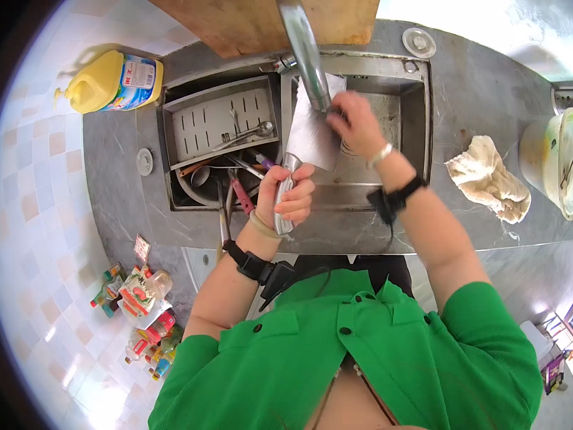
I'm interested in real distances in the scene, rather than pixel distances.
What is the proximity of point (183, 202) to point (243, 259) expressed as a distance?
1.282 feet

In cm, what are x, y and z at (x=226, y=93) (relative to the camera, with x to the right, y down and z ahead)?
(-19.1, -35.4, 56.6)

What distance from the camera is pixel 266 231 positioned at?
346mm

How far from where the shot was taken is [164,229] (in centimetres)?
65.5

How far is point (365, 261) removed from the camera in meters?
0.600

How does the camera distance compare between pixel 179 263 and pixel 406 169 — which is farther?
pixel 179 263

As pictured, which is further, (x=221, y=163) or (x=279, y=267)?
(x=221, y=163)

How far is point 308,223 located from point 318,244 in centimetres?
6.1

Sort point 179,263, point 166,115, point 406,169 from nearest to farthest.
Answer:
point 406,169, point 166,115, point 179,263

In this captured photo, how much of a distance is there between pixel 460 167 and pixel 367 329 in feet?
1.380

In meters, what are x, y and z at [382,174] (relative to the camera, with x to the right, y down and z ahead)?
(0.152, -0.065, 0.323)

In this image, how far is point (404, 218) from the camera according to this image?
0.314 m

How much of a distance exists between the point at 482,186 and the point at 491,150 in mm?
99

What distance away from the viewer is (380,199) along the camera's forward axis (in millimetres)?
366

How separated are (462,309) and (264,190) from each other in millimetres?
310

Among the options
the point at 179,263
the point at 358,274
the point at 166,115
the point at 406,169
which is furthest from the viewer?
the point at 179,263

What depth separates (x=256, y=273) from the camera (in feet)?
1.096

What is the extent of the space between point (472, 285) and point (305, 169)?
281 millimetres

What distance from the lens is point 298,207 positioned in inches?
11.99

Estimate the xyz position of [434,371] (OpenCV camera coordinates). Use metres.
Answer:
(0.119, 0.136, 0.121)

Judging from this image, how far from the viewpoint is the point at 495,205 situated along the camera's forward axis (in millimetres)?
353

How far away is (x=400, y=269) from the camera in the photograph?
1.735 feet

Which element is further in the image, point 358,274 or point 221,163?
point 221,163
